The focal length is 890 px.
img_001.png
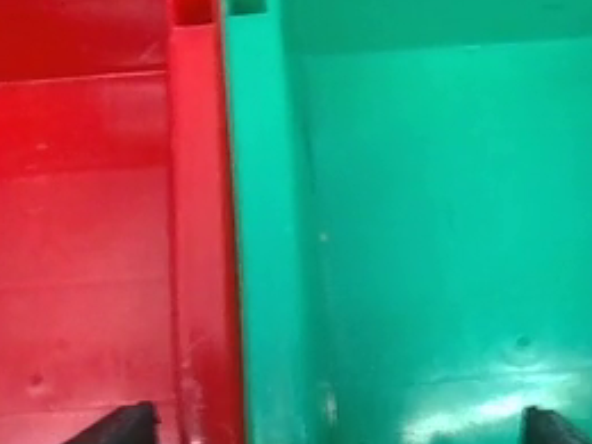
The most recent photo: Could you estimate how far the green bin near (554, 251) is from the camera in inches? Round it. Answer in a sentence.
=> Looking through the camera, the green bin near (554, 251) is about 9 in away.
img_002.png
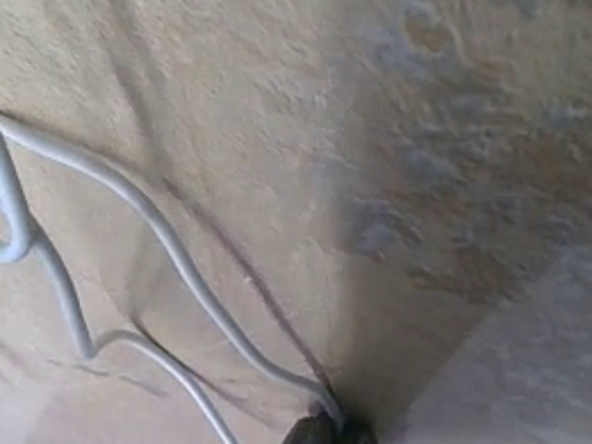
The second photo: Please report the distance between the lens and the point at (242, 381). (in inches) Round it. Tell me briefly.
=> The point at (242, 381) sits 6 in from the camera.
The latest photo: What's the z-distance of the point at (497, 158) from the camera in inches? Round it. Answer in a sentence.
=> The point at (497, 158) has a depth from the camera of 3 in.
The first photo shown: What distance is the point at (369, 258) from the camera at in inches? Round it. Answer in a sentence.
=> The estimated depth of the point at (369, 258) from the camera is 9 in.
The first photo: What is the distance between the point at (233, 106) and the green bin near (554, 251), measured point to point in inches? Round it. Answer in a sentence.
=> distance from the point at (233, 106) to the green bin near (554, 251) is roughly 4 in
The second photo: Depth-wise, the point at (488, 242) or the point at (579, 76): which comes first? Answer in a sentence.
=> Of the point at (579, 76) and the point at (488, 242), the one nearer the lens is the point at (579, 76).
